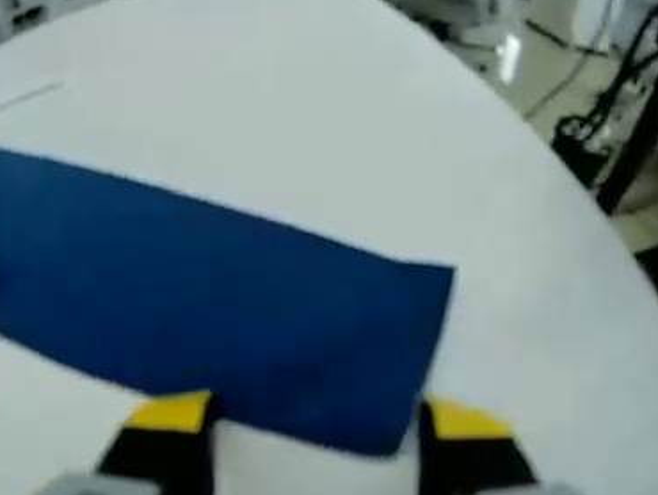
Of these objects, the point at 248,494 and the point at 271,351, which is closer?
the point at 248,494

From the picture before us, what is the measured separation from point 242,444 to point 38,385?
101mm

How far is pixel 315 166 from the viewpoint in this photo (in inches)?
8.54

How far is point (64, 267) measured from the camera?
0.16 m

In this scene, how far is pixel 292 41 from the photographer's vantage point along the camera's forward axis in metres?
0.36

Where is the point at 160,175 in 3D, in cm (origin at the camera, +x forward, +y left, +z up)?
(21.4, 10.5, 4.4)

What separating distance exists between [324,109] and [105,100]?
21.6cm

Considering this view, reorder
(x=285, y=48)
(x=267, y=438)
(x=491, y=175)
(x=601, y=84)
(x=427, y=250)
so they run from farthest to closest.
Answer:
(x=601, y=84) → (x=285, y=48) → (x=491, y=175) → (x=427, y=250) → (x=267, y=438)

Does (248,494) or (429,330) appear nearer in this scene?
(248,494)

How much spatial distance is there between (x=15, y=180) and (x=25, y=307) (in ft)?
0.46

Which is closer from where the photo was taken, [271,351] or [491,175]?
[271,351]

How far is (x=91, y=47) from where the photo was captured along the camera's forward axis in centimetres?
42.2

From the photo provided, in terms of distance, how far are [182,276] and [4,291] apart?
0.12 m

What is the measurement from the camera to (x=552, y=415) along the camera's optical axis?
0.12m

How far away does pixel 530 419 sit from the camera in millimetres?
122

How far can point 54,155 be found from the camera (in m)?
0.24

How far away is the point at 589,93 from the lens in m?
2.11

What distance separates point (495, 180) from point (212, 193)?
167 mm

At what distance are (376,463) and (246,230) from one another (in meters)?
0.12

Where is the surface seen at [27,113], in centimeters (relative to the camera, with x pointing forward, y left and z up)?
(29.9, 33.8, 14.7)

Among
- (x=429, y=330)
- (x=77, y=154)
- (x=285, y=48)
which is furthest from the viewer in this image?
(x=285, y=48)

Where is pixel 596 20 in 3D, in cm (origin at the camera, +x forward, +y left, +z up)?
(256.0, -280.0, 224.3)

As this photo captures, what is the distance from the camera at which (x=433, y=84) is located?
0.948 ft
